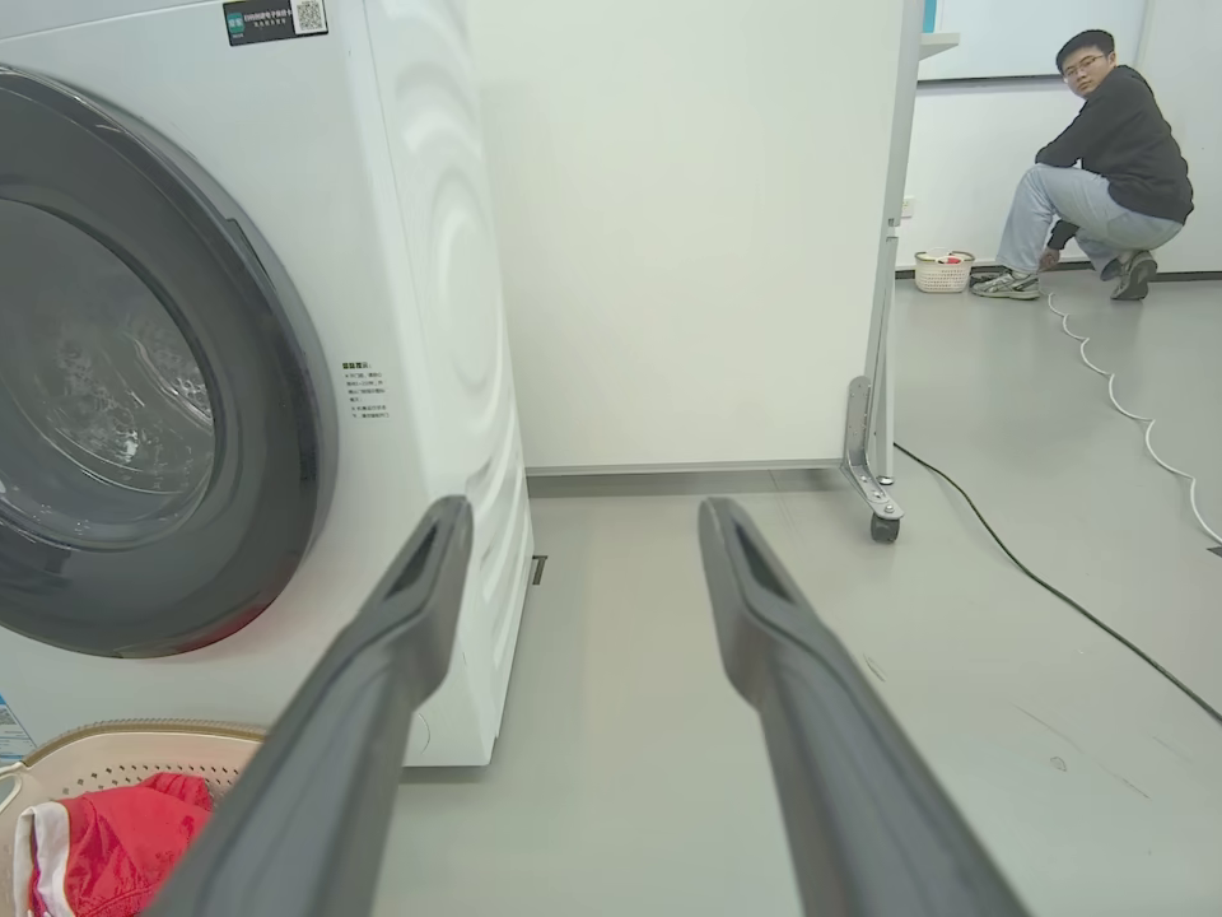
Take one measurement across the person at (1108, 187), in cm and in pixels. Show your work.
Real size ≈ 47.4 cm
Edges: (1034, 160), (1188, 217)
Size in the image = √((1188 − 1034)² + (217 − 160)²) = 164 px
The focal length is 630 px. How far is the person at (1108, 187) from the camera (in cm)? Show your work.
Distance = focal length × real size / size in the image = 630 × 47.4 / 164 = 182.1 cm
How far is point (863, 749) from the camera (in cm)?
6.4
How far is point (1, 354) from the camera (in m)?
0.521
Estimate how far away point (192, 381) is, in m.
0.499
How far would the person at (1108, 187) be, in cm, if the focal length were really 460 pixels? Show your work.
Distance = focal length × real size / size in the image = 460 × 47.4 / 164 = 133.0 cm
